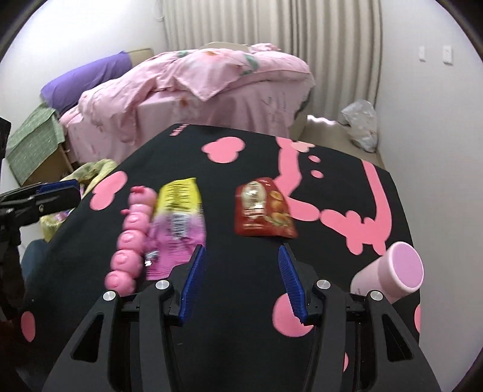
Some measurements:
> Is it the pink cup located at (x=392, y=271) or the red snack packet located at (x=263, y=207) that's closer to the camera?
The pink cup, it seems.
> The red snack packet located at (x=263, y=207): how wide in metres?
0.064 metres or so.
